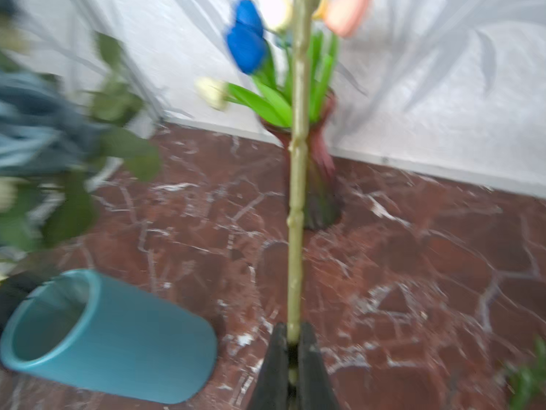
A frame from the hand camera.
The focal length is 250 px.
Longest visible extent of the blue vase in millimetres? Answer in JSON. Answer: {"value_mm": 223}
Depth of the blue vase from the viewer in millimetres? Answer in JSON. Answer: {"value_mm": 199}
